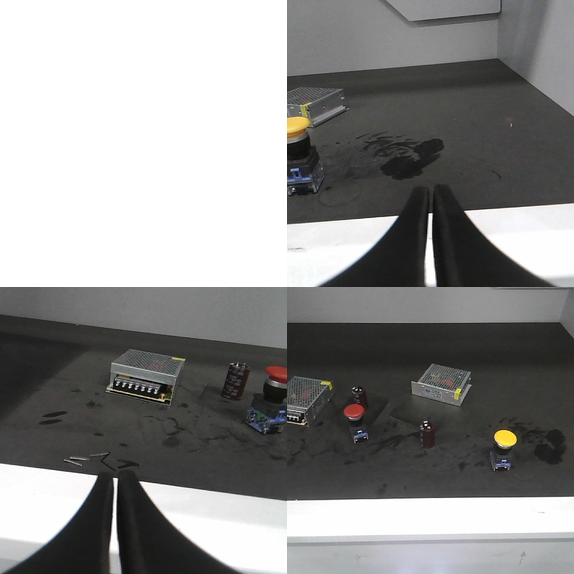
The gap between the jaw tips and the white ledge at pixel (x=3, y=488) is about 122 millimeters.
